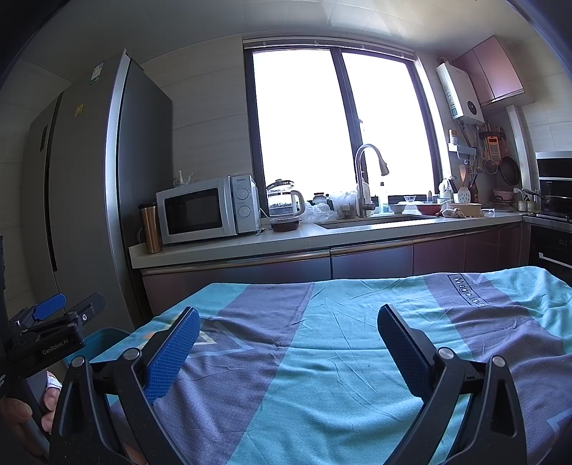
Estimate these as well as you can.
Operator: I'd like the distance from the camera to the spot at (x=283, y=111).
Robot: 1.28 meters or so.
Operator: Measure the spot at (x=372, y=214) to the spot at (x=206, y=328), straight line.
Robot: That's roughly 1.16 meters.
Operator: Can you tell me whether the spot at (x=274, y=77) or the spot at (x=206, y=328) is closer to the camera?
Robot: the spot at (x=206, y=328)
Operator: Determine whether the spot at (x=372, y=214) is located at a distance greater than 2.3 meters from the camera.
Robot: no
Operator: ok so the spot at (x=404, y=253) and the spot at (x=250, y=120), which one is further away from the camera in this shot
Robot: The spot at (x=250, y=120), by depth.
